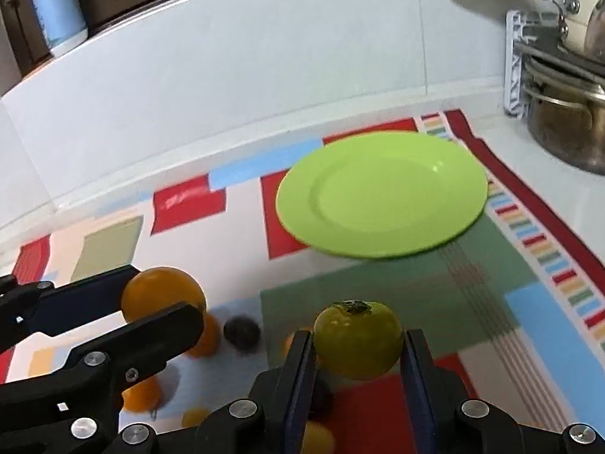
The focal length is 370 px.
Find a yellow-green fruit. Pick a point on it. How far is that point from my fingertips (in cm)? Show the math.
Where the fingertips would meet: at (360, 342), depth: about 12.9 cm
Yellow-green fruit: at (359, 338), depth: about 10.6 cm
Ahead = object depth - fingertip depth = 10.6 - 12.9 = -2.3 cm
Right of the fingertips: about -0.1 cm
Down from the fingertips: about -0.8 cm
Straight-line distance = sqrt(ahead^2 + right^2 + down^2) = sqrt((-2.3)^2 + (-0.1)^2 + (-0.8)^2) = 2.4 cm
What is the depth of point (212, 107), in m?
0.41
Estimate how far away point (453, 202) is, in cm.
34.8
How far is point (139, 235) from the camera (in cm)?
40.0
